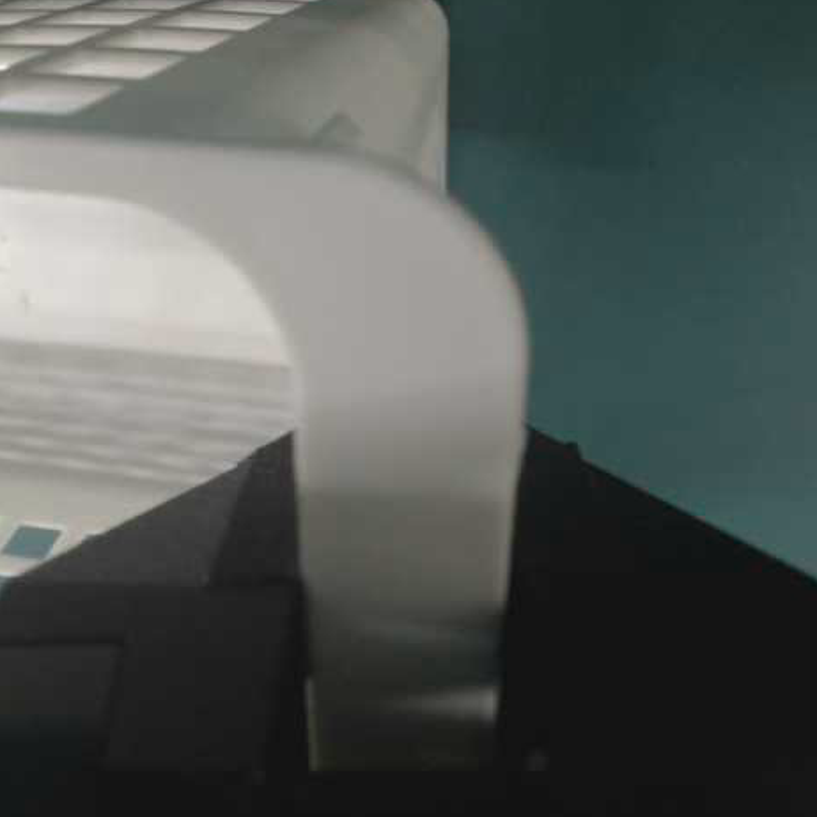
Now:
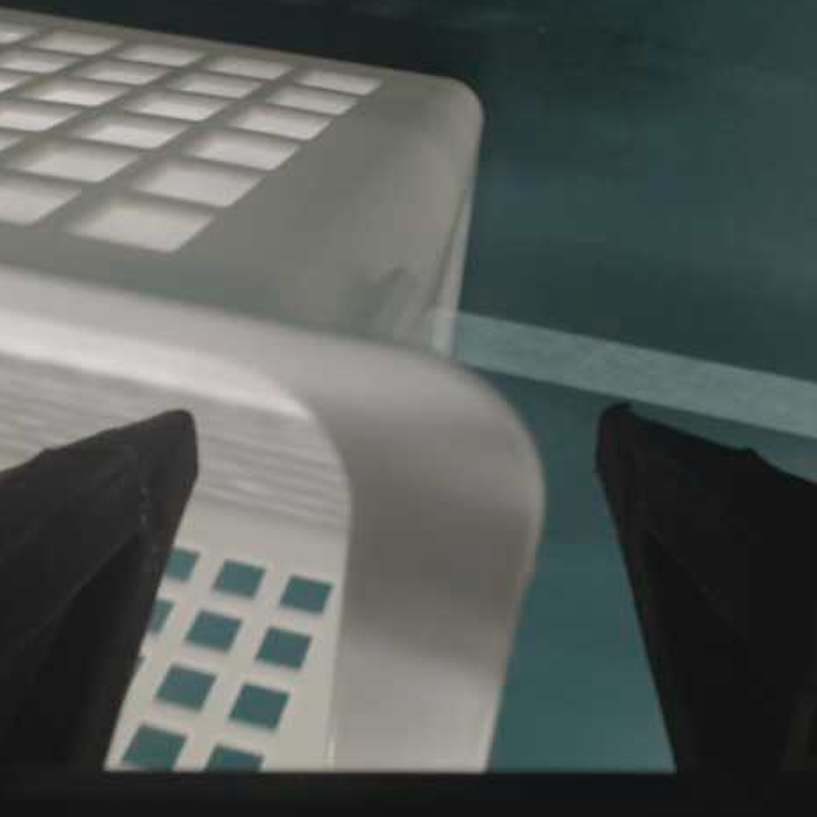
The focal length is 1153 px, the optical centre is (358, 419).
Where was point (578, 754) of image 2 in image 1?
out of view
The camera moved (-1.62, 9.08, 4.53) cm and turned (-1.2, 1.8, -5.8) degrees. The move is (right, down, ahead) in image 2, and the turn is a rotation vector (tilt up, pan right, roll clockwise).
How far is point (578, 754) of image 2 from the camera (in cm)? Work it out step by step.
Same point in image 1: out of view, so can't triangulate
Depth: about 28.5 cm
